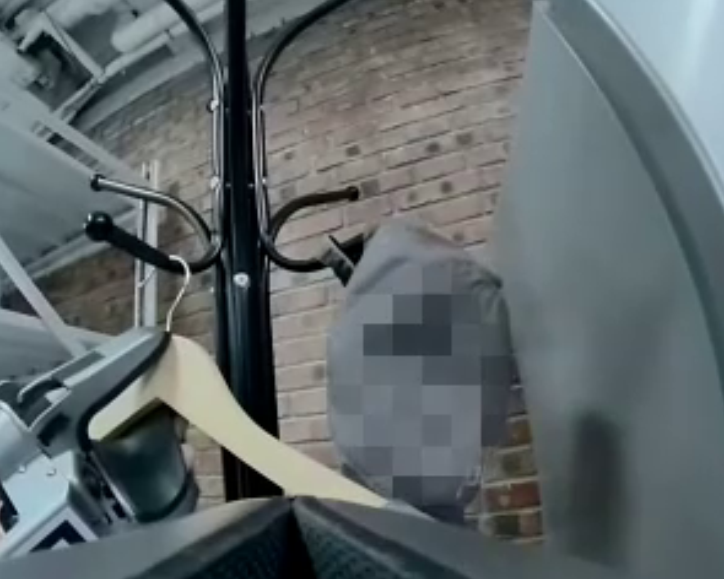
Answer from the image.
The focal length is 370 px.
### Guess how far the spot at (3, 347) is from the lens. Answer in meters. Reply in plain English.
The spot at (3, 347) sits 0.607 metres from the camera.

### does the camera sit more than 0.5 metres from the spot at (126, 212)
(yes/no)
Yes

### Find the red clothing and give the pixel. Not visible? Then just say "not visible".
not visible

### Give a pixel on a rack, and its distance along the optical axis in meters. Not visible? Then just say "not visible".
(234, 190), 0.314 metres

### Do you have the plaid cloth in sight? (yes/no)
No

